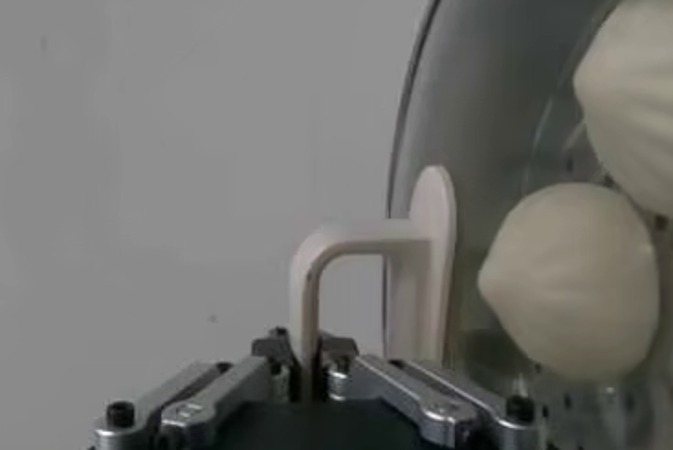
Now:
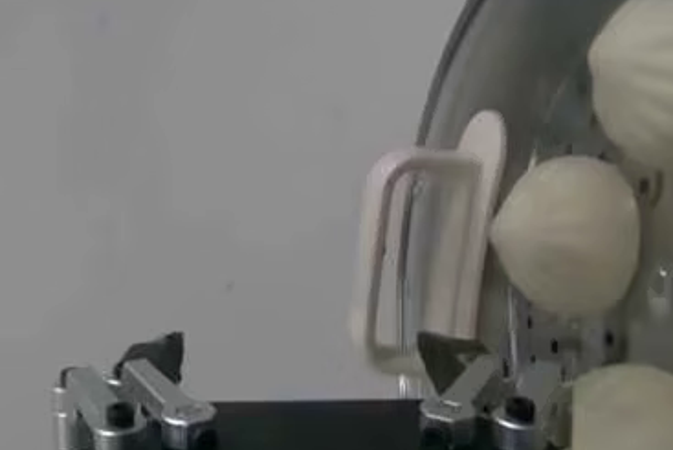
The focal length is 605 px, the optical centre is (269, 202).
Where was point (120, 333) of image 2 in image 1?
[110, 379]
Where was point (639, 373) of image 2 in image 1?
out of view
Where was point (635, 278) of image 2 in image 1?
[657, 335]
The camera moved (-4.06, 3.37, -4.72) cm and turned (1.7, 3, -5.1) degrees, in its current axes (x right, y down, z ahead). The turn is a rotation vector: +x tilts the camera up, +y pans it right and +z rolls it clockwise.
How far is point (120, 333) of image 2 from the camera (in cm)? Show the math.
Match in image 1: (110, 379)
Lens distortion: small
Corrected for the turn = (110, 379) rotated by (-1.7, -3, 5.1) degrees = (58, 385)
Disparity in x = 58 - 120 = -62 px
Pixels from centre = 58 - 269 = -211 px
Depth = (focal length * move right - pixels from centre * move ahead) / disparity = (605 * (-4.06) - (-211) * (-4.72)) / (-62) = (-2456.3 - 995.92) / (-62) = -3452.22 / (-62) = 55.7 cm
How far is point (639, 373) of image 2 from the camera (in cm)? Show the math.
Match in image 1: out of view, so can't triangulate
Depth ≈ 23.9 cm
